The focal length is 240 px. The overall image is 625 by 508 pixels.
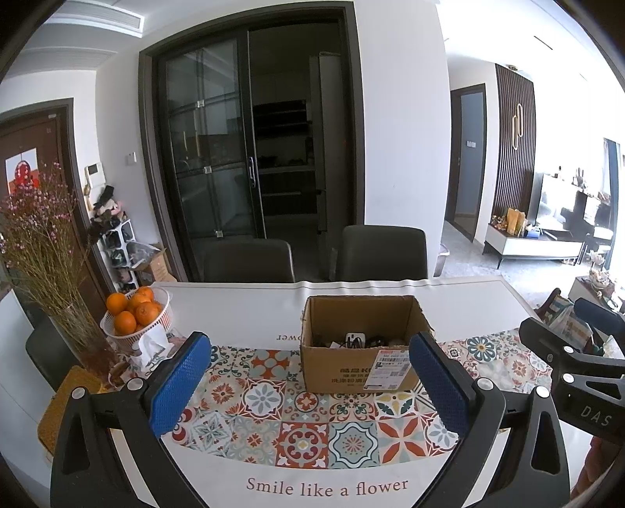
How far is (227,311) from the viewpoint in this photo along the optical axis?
2.318 feet

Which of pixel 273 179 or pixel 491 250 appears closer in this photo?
pixel 491 250

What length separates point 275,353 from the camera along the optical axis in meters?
0.561

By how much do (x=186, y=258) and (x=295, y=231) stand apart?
1572 millimetres

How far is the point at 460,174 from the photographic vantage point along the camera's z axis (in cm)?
303.2

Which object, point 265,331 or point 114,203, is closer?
point 265,331

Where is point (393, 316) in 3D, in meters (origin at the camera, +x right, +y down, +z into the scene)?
(0.188, 0.114, 0.508)

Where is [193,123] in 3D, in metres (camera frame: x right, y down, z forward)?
(-0.834, -1.019, 1.357)

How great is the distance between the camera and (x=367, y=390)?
0.432 metres

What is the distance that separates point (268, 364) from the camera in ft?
1.742

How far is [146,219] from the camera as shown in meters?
1.612

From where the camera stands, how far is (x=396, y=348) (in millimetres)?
364

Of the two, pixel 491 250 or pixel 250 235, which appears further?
pixel 491 250

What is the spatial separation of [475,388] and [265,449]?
0.434 meters

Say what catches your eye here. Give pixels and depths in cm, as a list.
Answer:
- tiled runner [308, 414]: 41.3 cm
- white charger [354, 338]: 52.4 cm
- table [242, 308]: 71.8 cm

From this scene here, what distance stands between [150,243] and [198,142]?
931 millimetres

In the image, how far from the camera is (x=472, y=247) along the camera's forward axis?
2.577 m

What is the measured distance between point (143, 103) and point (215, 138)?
2.270 ft
